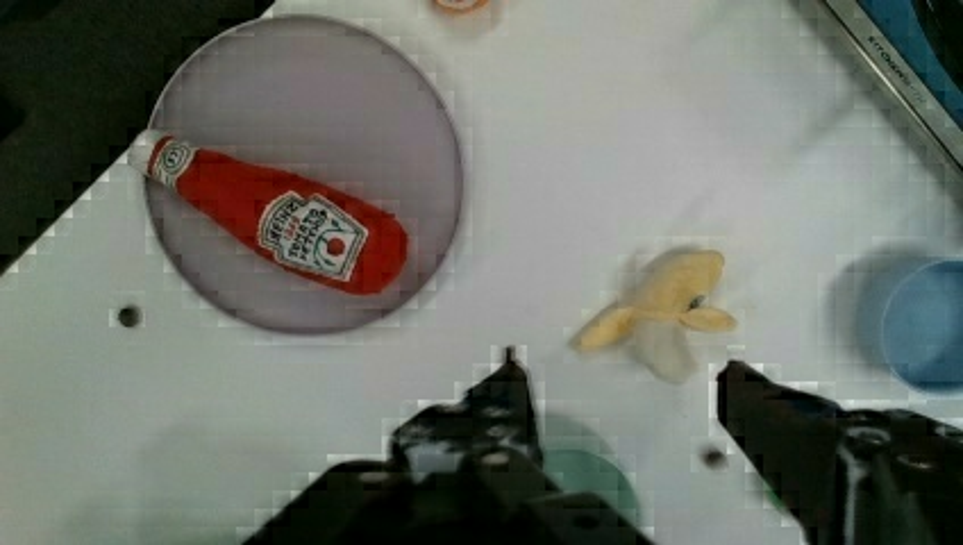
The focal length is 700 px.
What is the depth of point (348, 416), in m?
0.568
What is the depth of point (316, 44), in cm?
56.8
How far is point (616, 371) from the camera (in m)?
0.572
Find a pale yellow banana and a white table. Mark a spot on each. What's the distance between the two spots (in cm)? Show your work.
Pale yellow banana: pixel (664, 300), depth: about 57.0 cm
White table: pixel (568, 171), depth: about 57.5 cm
Offset across the image: about 13.1 cm
Depth offset = 57.5 - 57.0 = 0.5 cm
Straight-line distance = sqrt(offset across the image^2 + depth offset^2) = sqrt(13.1^2 + 0.5^2) = 13.1 cm
